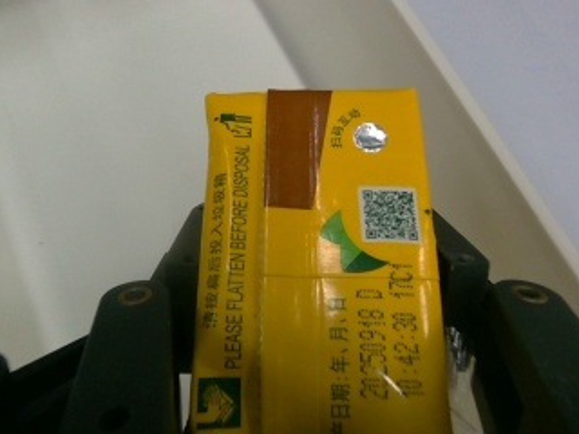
- Give the depth of the point at (279,252) relative to the camera. Answer in inches. Leave out the unit.
= 2.9
- Depth check: which is nearer the camera, the point at (210,123) or the point at (42,248)?
= point at (210,123)
- In this picture, how far from the camera is the point at (116,80), in inches? Leave out the unit.
= 8.7
- If I'm looking through this camera, how far away is the point at (38,259), in inches? Leave out the unit.
= 7.6
- How far from the camera would you say the point at (453,322) is, in inches? Leave out the unit.
= 3.1
- The point at (78,87) — depth, in inches? Leave out the unit.
= 8.7
